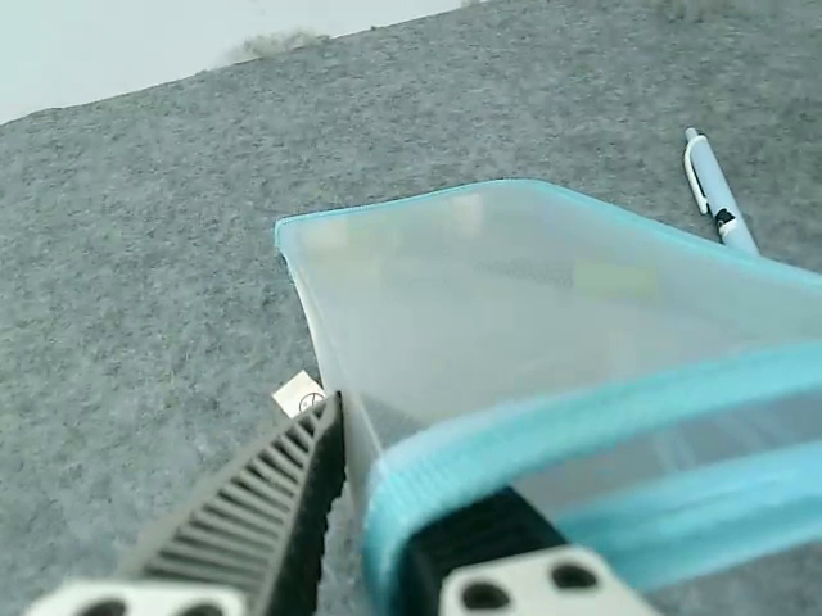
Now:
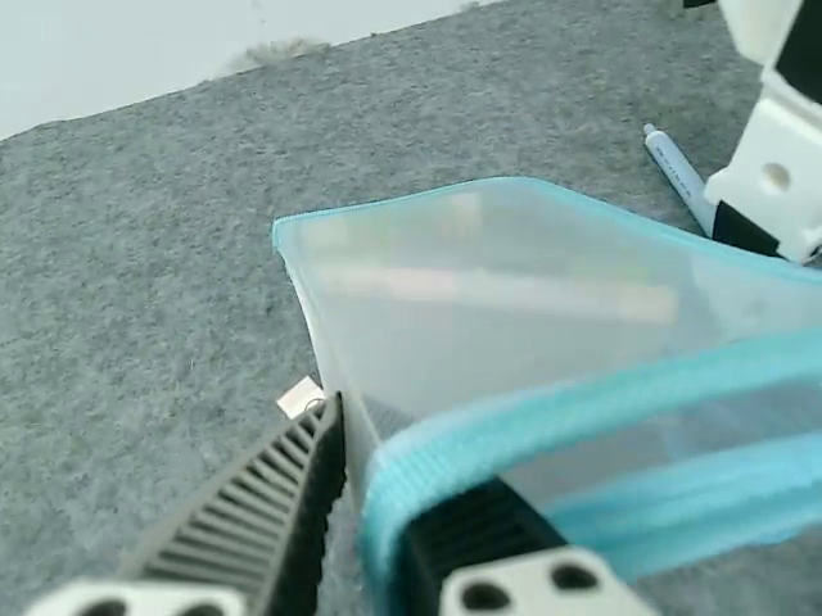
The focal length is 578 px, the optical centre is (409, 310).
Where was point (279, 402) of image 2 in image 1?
[274, 395]
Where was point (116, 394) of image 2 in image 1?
[111, 385]
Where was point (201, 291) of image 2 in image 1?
[197, 284]
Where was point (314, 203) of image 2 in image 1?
[311, 197]
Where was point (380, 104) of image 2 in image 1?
[379, 99]
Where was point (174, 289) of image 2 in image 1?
[169, 281]
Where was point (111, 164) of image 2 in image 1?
[107, 154]
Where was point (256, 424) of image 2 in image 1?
[250, 417]
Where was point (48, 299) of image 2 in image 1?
[42, 289]
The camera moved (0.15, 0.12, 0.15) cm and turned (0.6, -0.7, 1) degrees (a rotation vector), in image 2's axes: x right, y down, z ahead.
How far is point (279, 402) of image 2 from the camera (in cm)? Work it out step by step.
Match in image 1: (274, 395)
Lens distortion: small
Corrected for the turn = (274, 395) rotated by (-0.6, 0.7, -1) degrees = (283, 403)
Parallax in x = 283 - 279 = 4 px, too small to triangulate
Estimated depth ~ 24.1 cm
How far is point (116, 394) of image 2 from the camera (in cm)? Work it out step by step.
Match in image 1: (111, 385)
Lens distortion: small
Corrected for the turn = (111, 385) rotated by (-0.6, 0.7, -1) degrees = (121, 396)
Parallax in x = 121 - 116 = 5 px, too small to triangulate
Estimated depth ~ 25.5 cm
